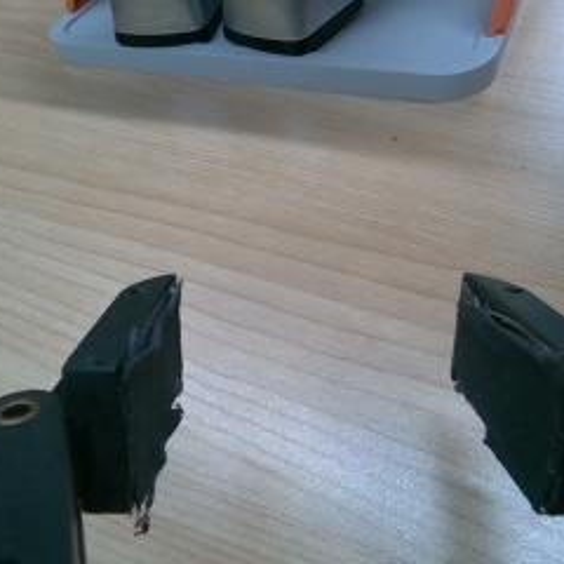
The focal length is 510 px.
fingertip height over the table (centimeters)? about 3.7 cm
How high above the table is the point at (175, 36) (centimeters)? about 1.6 cm
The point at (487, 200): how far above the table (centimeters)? about 0.0 cm
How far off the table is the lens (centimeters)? about 13.1 cm
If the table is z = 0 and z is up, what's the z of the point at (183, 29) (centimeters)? about 1.9 cm
